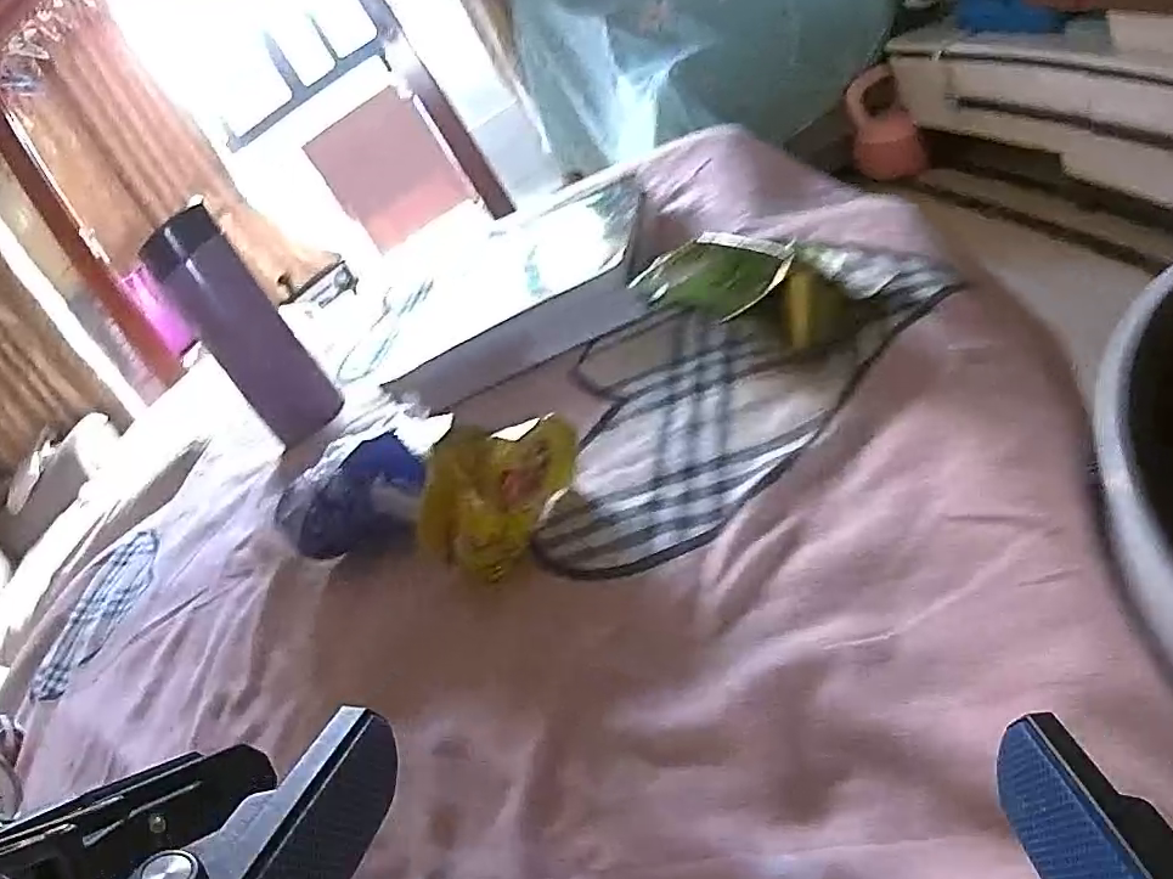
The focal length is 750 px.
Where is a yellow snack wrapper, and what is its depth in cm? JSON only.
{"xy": [490, 486], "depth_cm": 25.0}
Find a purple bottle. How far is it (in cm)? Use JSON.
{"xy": [192, 261], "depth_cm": 40.9}
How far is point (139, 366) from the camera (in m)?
2.067
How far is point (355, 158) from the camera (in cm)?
306.4
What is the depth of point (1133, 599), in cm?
14.2
